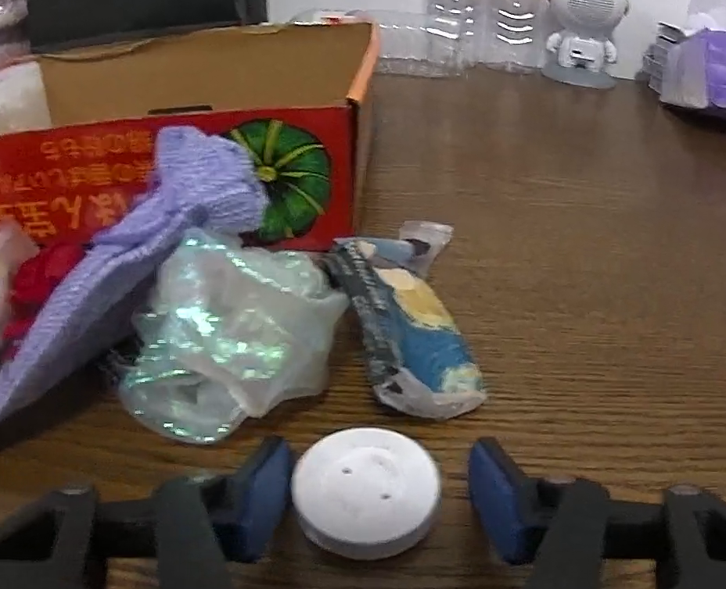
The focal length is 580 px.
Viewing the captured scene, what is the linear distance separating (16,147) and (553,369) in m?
0.261

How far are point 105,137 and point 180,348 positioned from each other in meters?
0.134

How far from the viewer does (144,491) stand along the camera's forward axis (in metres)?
0.162

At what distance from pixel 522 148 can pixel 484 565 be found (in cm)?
31.4

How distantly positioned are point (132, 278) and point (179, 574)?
117 millimetres

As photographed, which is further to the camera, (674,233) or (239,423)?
(674,233)

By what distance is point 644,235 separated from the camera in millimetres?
290

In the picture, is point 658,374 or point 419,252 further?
point 419,252

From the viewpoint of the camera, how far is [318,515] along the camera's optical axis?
14.8 cm

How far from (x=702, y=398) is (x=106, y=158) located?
272 millimetres

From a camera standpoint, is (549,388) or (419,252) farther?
(419,252)

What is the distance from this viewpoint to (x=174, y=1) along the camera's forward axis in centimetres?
51.4

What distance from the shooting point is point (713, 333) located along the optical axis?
22.1 centimetres

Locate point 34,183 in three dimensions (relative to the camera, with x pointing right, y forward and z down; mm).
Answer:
(-163, 253, -56)

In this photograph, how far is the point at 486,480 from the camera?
11.1 centimetres

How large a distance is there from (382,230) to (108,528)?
226 millimetres

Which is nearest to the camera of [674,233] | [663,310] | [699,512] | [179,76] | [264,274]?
[699,512]

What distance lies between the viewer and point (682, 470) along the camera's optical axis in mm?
164

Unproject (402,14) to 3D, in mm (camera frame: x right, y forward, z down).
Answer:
(39, 554, -292)

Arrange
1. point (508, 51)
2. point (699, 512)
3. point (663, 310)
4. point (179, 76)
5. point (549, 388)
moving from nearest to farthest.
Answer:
point (699, 512) → point (549, 388) → point (663, 310) → point (179, 76) → point (508, 51)

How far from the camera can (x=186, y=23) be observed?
52.7 cm

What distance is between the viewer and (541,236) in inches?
11.28

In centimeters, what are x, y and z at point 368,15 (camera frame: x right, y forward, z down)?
(0.3, 53.6, -28.1)
